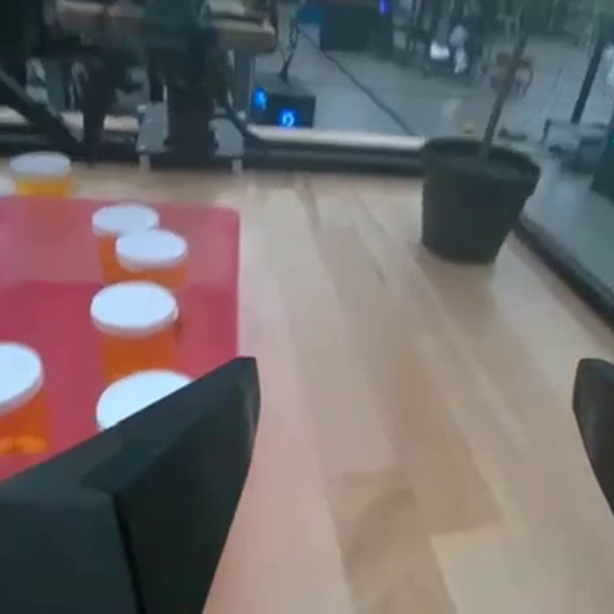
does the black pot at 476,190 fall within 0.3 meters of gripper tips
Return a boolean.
False
